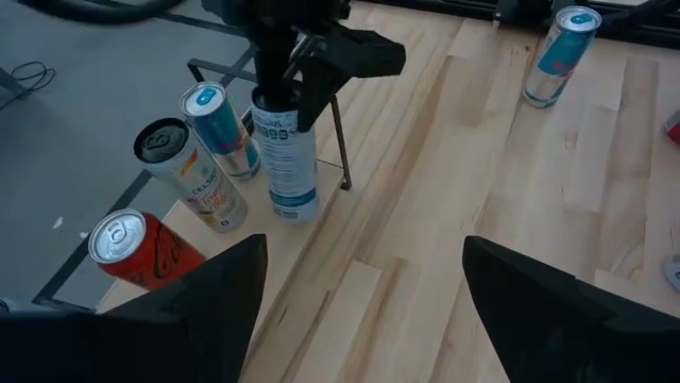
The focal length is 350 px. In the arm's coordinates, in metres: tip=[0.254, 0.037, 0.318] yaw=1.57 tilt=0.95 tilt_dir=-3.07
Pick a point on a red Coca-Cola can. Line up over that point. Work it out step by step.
Red Coca-Cola can: pixel (140, 251)
Going straight down, the gripper lands at: (380, 379)
Offset right in the image ≈ -0.212 m
Offset up in the image ≈ 0.087 m
Image right, in the arm's axes = (cos(yaw), sin(yaw)) = (cos(1.57), sin(1.57)) = (0.001, 1.000)
Image up, in the arm's axes = (-sin(yaw), cos(yaw)) = (-1.000, 0.001)
Move = offset right × image right + offset up × image up = -0.212 × (0.001, 1.000) + 0.087 × (-1.000, 0.001) = (-0.087, -0.212) m
Target = tip + move = (0.254, 0.037) + (-0.087, -0.212) = (0.167, -0.175) m
Distance to move = √((-0.087)² + (-0.212)²) = 0.229 m
Lined up to begin with (within 0.02 m)? 0.229 ≥ 0.02, so no
